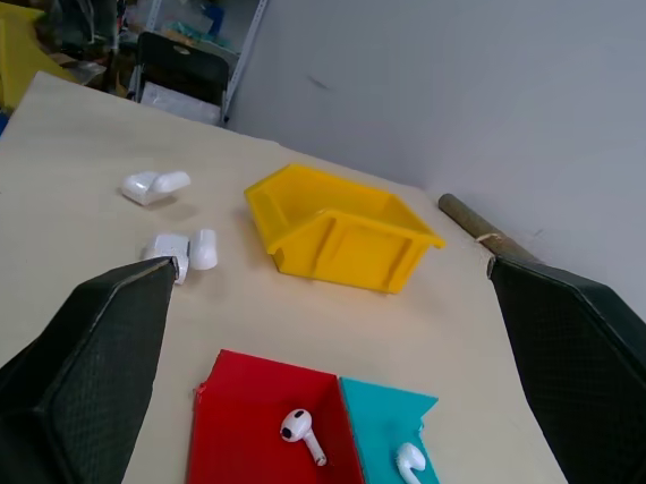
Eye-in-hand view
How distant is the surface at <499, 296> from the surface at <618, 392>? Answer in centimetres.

about 3.8 cm

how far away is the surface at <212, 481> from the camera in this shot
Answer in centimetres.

about 20.8 cm

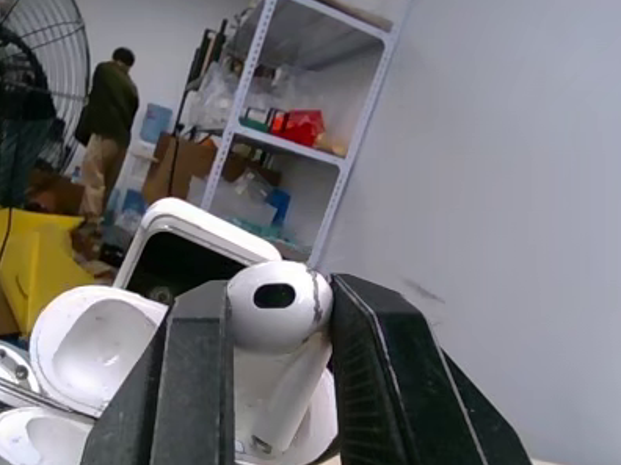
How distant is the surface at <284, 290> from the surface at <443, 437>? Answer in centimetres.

about 4.2 cm

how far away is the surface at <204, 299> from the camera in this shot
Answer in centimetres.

about 8.8 cm

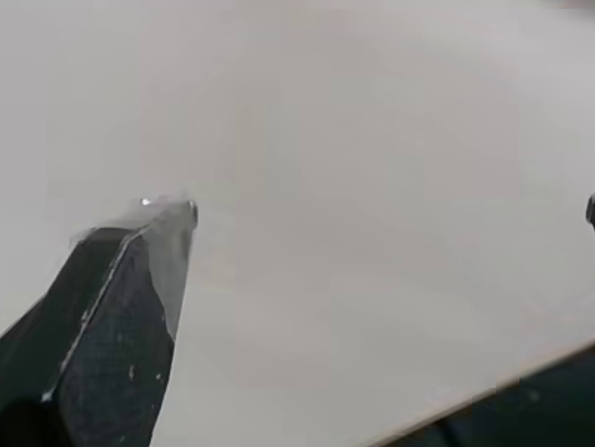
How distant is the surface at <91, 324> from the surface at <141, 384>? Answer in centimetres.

about 1.6 cm

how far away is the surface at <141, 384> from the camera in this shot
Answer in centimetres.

about 7.7 cm

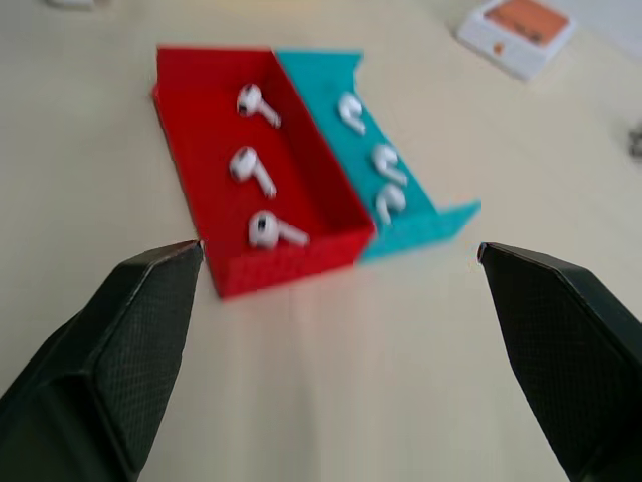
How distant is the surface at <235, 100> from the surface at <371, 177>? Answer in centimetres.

about 10.7 cm

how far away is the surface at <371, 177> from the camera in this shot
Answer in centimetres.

about 26.3 cm

